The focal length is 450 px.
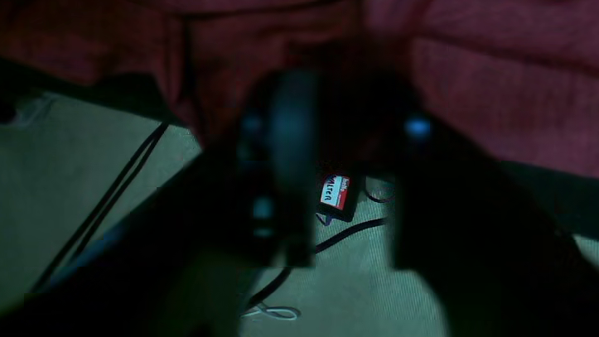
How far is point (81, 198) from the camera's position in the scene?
1.187m

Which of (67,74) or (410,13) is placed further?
(67,74)

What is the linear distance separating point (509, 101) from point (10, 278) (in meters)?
1.588

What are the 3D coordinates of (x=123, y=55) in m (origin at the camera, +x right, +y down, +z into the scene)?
(-0.050, -0.033, 0.134)

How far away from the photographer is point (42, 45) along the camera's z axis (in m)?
0.136

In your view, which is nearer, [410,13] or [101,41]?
[410,13]

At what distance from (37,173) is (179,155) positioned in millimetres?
403

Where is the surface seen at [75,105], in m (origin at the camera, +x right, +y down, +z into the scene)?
(-0.498, -0.144, 1.064)

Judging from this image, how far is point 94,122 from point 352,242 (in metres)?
0.648

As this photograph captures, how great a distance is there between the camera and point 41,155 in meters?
1.158

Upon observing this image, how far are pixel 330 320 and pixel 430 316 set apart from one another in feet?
0.834

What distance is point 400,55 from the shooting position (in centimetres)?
10.7

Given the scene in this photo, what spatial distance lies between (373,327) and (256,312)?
0.308 m

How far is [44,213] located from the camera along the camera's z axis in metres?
1.245

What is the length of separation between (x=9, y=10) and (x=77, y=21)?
0.022 meters

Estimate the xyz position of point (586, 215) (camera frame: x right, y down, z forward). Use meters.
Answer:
(0.083, 0.014, 0.124)

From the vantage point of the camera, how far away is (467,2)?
98 millimetres

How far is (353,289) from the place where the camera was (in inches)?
43.89

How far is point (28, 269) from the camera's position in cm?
135.9

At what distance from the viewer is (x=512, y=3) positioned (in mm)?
97
